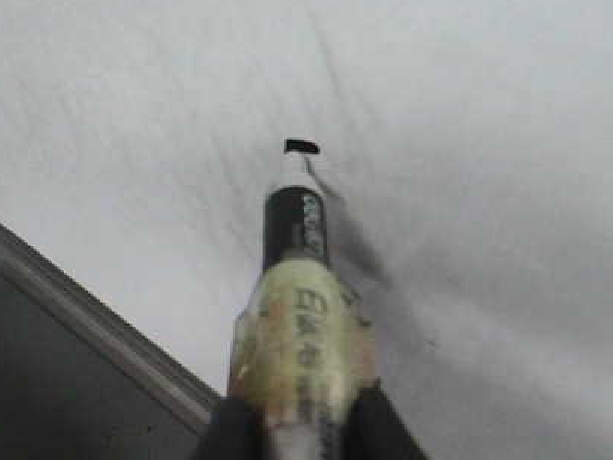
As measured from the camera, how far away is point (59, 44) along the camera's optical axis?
23.0cm

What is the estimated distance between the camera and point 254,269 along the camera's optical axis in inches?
8.46

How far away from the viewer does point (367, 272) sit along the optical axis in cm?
19.2

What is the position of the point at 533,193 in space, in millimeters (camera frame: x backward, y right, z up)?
(-158, 48, 8)

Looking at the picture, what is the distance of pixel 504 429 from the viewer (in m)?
0.18

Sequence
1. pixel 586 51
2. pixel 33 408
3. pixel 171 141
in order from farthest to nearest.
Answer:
pixel 33 408
pixel 171 141
pixel 586 51

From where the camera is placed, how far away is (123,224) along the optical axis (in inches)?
9.56

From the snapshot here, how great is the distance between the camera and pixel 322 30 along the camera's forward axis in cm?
17.5

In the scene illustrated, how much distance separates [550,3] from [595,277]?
0.186 ft

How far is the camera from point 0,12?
240mm

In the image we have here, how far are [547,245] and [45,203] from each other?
180 millimetres

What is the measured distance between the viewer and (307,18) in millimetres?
176

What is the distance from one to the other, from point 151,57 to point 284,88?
4.6 cm

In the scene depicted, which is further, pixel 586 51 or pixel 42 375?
pixel 42 375

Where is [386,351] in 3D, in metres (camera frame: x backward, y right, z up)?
(-0.197, 0.022, -0.033)

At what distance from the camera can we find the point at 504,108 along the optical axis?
6.13 inches

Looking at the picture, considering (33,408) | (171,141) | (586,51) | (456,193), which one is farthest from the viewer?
(33,408)

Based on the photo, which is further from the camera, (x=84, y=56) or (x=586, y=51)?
(x=84, y=56)

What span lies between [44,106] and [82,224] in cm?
4.2

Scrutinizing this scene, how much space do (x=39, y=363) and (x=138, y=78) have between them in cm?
109.6

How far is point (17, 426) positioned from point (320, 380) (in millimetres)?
1182

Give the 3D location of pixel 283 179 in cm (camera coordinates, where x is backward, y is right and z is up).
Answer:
(-16.9, -0.5, 1.2)

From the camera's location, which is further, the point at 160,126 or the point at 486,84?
the point at 160,126
